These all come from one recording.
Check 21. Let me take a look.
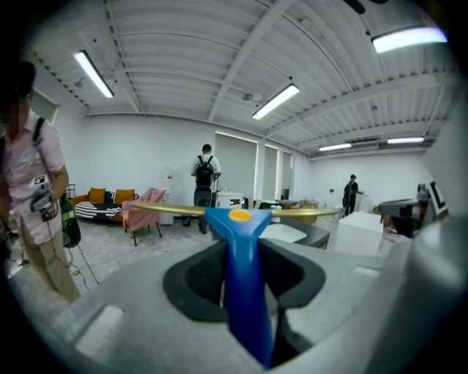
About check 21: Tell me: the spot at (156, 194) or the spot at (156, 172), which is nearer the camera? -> The spot at (156, 194).
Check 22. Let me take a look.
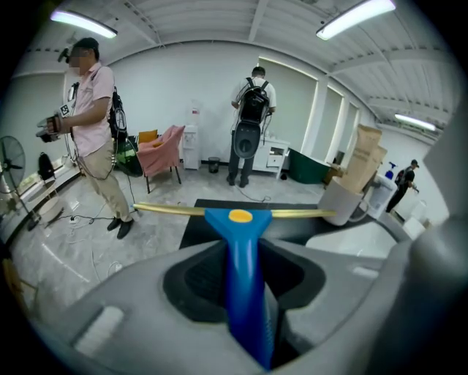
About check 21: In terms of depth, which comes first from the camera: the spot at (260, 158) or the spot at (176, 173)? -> The spot at (176, 173).
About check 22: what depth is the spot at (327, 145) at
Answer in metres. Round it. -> 2.5 metres.
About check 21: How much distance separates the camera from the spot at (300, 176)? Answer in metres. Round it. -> 4.4 metres.
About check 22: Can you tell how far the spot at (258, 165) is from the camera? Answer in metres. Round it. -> 2.0 metres.
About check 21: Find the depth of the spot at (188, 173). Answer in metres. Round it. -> 2.6 metres.
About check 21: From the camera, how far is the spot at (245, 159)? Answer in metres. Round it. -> 3.4 metres.
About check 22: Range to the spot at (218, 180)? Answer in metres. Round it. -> 1.8 metres.
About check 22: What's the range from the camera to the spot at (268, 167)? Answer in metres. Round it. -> 2.1 metres.
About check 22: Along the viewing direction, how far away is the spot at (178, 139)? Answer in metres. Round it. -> 1.4 metres.
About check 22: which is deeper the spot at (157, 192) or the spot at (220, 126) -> The spot at (220, 126).
